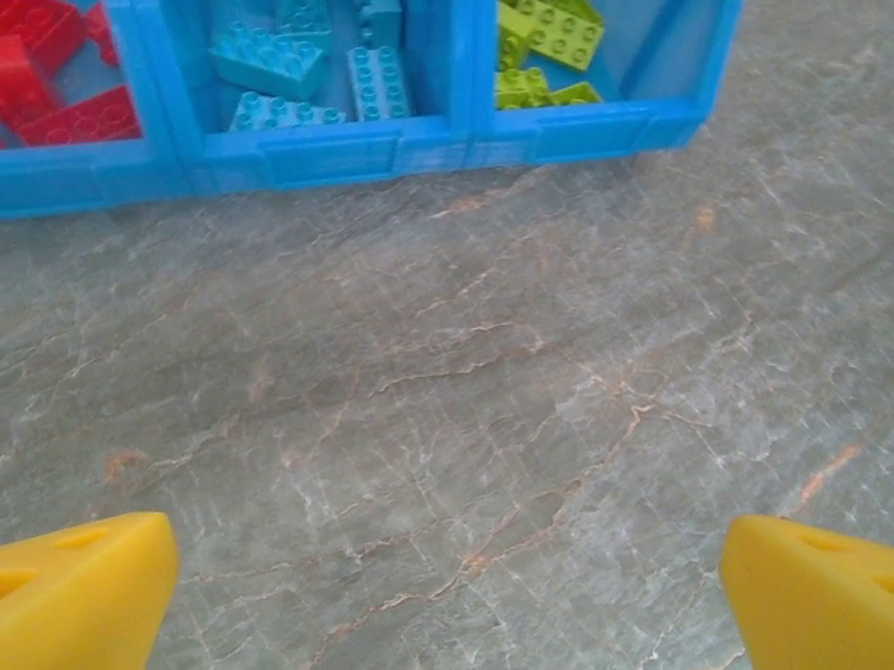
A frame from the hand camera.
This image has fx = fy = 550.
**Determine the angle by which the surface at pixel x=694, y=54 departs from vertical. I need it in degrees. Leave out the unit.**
1

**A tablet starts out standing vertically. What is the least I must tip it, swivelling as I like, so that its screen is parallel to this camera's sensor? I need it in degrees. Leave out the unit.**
67

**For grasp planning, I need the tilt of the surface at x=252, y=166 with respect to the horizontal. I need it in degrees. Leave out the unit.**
89

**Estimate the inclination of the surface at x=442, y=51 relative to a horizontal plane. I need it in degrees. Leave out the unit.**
88

